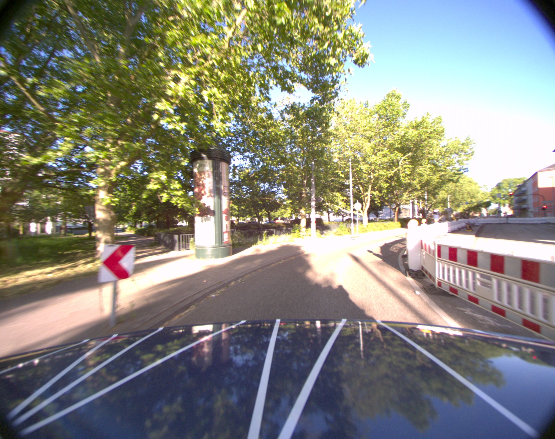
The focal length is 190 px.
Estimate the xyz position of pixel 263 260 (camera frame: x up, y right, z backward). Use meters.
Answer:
(-1.58, -0.63, -8.01)

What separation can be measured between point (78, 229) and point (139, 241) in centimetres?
4340

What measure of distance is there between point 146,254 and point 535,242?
24.0 m

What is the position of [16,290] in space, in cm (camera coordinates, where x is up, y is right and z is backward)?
(-166, -636, -473)

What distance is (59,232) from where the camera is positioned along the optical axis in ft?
123

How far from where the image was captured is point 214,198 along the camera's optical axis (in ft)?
25.5

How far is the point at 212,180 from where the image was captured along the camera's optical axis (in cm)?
769

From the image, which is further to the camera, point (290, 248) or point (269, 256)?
point (290, 248)

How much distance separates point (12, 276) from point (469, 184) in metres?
95.8

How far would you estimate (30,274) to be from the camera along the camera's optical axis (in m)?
6.37

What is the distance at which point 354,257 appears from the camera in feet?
29.1

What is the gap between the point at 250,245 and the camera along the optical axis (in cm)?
1290

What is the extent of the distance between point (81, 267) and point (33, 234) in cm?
4494

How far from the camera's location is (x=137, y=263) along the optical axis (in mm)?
8013

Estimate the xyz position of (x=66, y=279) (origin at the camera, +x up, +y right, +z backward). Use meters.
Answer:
(-1.64, -6.01, -5.52)

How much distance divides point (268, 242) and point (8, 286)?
995 centimetres

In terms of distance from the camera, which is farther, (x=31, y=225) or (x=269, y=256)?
(x=31, y=225)

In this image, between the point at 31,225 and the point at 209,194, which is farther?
the point at 31,225

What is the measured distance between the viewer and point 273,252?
999 centimetres

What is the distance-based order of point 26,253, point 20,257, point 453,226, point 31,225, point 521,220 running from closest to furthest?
point 20,257 → point 26,253 → point 453,226 → point 31,225 → point 521,220

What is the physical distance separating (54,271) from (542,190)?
85.2 meters

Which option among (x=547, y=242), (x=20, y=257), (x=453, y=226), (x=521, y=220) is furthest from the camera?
(x=521, y=220)

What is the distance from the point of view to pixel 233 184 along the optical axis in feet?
61.4
